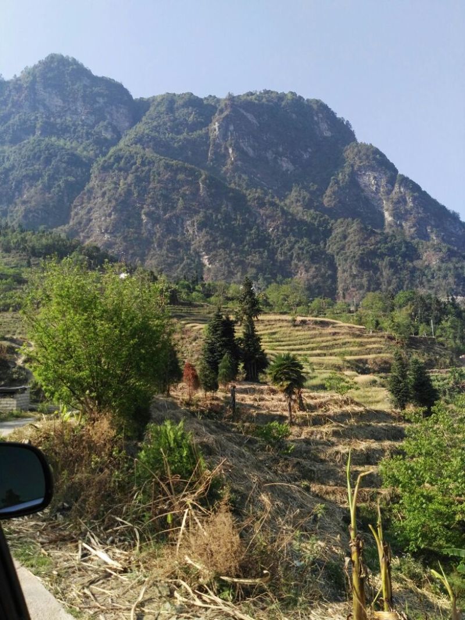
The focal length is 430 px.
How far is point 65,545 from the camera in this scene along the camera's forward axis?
5.21 metres

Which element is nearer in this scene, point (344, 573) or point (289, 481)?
point (344, 573)

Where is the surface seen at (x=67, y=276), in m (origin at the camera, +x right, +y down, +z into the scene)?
(-4.35, -0.89, 11.34)

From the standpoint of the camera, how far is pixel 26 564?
4.64 m

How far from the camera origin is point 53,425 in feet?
25.2

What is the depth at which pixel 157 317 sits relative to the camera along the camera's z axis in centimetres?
1273

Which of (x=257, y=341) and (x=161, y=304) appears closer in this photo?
(x=161, y=304)

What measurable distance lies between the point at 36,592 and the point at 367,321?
238 ft

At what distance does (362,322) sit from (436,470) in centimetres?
6229

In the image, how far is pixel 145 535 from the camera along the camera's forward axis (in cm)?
529

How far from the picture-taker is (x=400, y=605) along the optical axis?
551 centimetres

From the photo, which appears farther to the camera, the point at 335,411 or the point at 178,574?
the point at 335,411

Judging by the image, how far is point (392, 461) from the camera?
16.9 meters

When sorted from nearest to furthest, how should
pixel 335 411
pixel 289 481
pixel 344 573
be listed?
pixel 344 573 → pixel 289 481 → pixel 335 411

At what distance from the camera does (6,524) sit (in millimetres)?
5586

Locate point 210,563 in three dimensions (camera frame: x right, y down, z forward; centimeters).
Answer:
(-23, 262, 444)

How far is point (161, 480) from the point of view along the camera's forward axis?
588 centimetres

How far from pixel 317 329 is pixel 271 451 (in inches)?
1909

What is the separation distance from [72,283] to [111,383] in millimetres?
2720

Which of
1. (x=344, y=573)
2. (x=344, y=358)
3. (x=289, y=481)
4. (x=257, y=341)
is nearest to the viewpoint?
(x=344, y=573)

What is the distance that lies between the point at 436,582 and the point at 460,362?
63.2 m

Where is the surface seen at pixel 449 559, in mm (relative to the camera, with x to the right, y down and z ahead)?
(7623, 8779, 15102)

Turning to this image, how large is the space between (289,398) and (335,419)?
11.7 feet
